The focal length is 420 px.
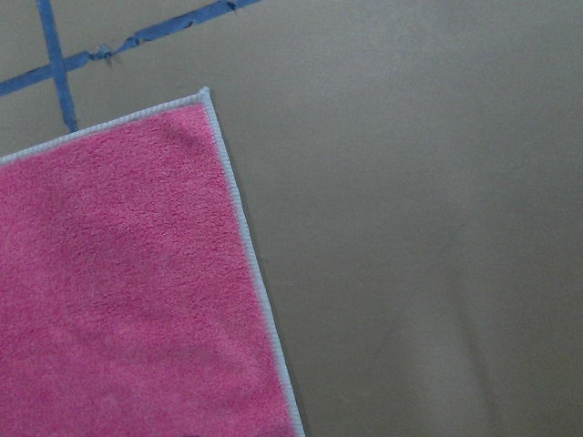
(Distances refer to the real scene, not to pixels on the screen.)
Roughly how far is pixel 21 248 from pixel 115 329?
0.09 meters

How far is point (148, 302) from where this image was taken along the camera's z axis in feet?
0.88

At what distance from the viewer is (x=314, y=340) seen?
0.834 feet

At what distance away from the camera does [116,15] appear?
0.29 m

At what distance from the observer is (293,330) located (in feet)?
0.84

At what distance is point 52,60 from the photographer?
295mm

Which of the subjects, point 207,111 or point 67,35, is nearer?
point 207,111

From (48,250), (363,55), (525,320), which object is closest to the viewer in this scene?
(525,320)

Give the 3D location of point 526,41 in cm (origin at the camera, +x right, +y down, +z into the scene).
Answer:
(13.8, -10.4, 24.8)

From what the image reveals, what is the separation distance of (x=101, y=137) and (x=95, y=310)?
0.378 feet

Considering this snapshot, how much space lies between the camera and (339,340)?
0.25 meters

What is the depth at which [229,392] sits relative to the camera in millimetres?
256

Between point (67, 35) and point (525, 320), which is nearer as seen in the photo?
point (525, 320)

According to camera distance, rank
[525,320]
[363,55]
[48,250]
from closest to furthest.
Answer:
[525,320]
[363,55]
[48,250]

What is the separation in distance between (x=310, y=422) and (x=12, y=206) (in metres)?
0.24

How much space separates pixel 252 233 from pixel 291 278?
0.04 metres

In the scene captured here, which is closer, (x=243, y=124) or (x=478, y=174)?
(x=478, y=174)

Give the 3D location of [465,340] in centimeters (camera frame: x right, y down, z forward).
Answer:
(9.9, 7.1, 24.2)

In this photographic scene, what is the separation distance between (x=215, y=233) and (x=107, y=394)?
12.5 centimetres

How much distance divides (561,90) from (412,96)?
8.4 cm

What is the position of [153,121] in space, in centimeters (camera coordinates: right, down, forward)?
(-9.2, -6.3, 27.8)

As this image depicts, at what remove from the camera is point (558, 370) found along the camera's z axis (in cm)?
23.4

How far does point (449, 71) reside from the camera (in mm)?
254
